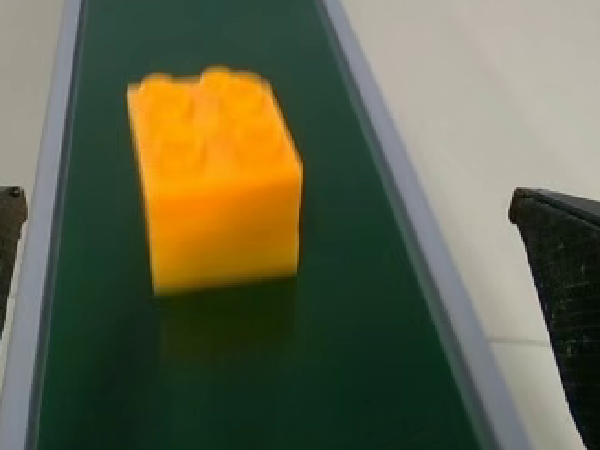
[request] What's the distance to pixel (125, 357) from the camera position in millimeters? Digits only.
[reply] 132
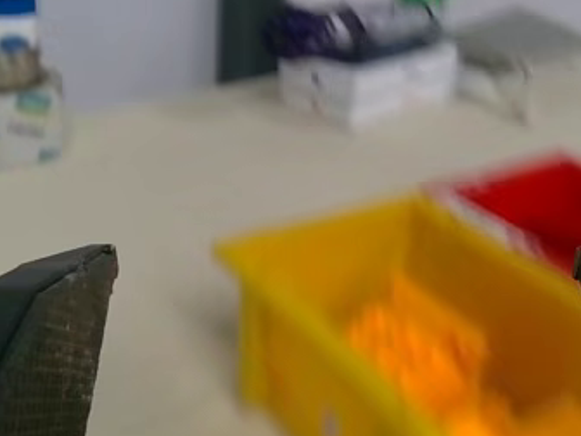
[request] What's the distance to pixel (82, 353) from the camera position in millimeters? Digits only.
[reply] 86
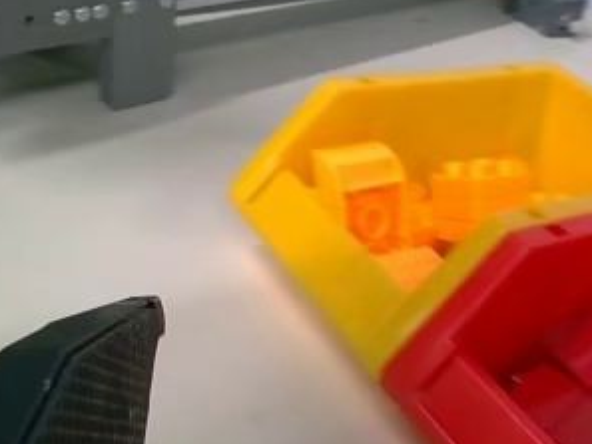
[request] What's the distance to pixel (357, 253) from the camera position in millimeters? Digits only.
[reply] 281
